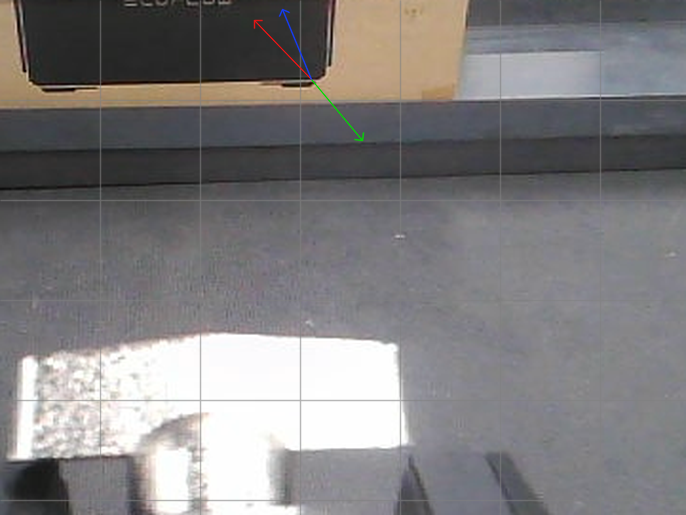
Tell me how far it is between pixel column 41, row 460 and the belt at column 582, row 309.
64.9 cm
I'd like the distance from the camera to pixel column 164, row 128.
74.6 cm
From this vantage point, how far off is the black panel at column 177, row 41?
72.7 cm
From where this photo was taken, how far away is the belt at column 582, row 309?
71.7 cm
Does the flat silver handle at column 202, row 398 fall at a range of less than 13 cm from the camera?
Yes
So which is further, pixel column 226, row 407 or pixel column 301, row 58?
Pixel column 301, row 58
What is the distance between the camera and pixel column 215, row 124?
75.4 cm
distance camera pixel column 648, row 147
86.2 cm
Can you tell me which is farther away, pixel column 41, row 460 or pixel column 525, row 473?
Pixel column 525, row 473
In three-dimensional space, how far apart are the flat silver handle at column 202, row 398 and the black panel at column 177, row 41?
66.2 cm
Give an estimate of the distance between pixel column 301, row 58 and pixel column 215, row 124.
8.7 cm
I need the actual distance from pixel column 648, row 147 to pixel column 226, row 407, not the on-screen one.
81.5 cm
